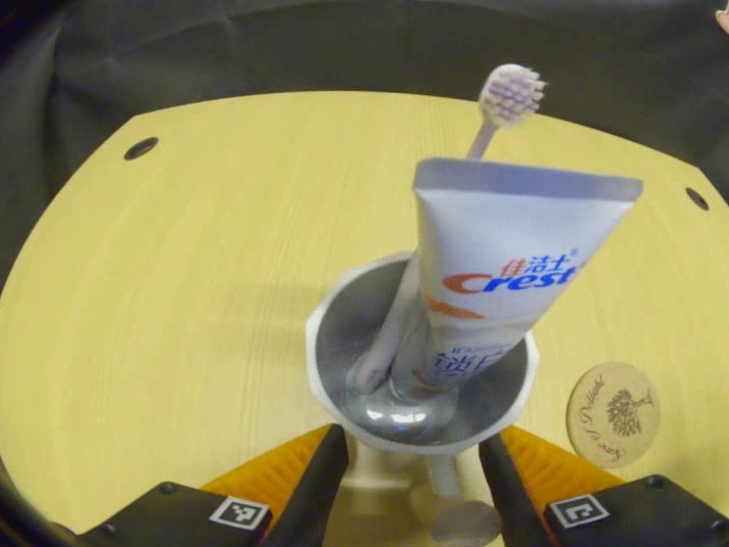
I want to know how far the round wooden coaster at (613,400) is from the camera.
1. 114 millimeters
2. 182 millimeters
2.
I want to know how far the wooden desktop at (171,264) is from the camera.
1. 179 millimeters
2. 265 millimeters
2.
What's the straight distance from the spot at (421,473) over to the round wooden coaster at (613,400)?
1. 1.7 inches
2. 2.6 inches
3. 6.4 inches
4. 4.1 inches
3.
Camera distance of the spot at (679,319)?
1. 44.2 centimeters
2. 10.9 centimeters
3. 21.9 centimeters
3.
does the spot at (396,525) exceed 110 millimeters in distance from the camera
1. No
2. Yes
2.
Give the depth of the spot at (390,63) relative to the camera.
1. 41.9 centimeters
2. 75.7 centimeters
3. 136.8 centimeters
1.
